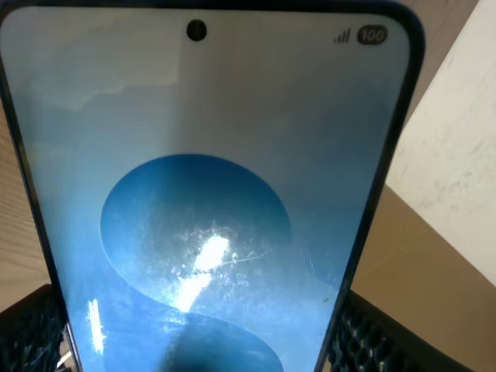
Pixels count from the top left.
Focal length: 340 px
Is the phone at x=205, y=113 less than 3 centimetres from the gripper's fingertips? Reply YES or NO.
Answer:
NO
